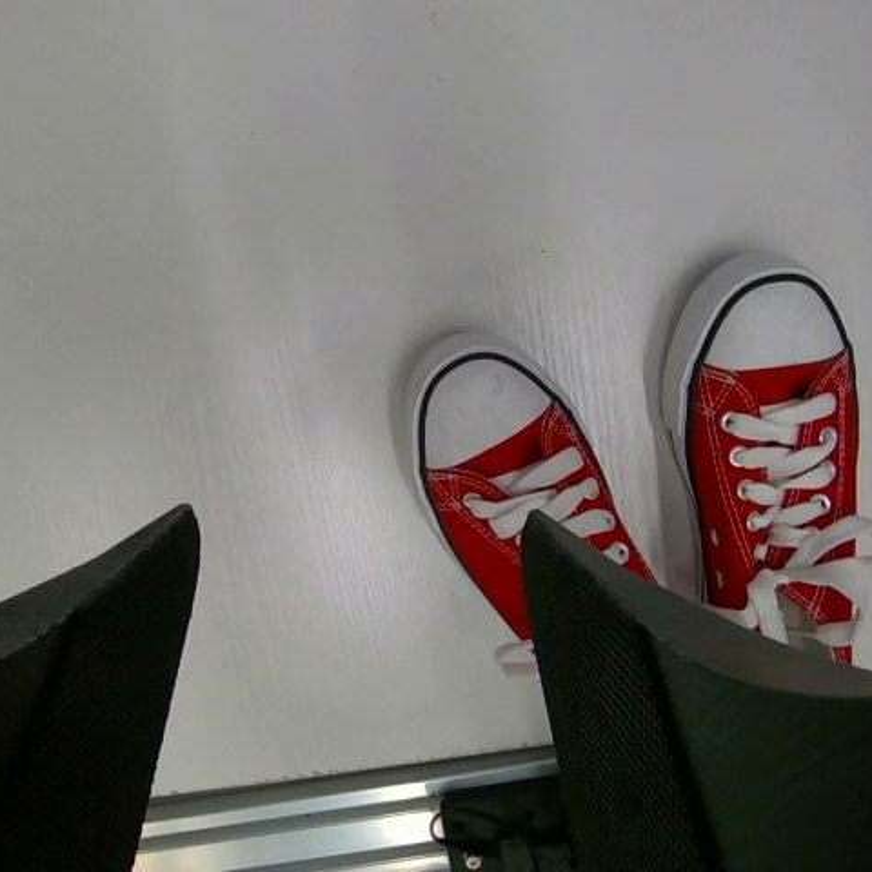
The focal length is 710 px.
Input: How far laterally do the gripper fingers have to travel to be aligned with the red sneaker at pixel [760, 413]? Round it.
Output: Right by 18 centimetres
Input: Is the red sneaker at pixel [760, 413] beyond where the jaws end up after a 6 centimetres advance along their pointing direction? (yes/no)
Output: Yes
